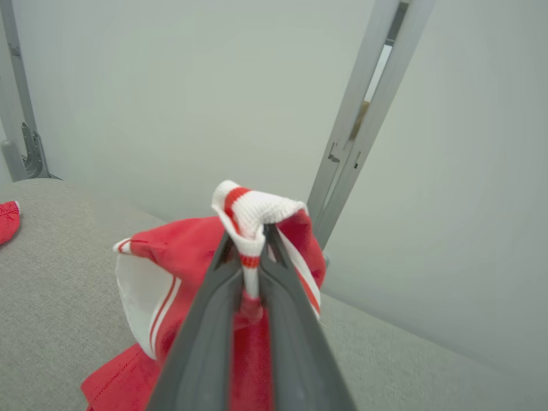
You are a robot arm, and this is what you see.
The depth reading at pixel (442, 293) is 618 mm.
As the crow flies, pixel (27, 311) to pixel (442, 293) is 705 mm.
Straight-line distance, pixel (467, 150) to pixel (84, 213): 636 mm.
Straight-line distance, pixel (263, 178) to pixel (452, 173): 354 mm.
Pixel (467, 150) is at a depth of 495 mm.
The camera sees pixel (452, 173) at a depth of 518 mm.
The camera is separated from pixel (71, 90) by 738 mm.
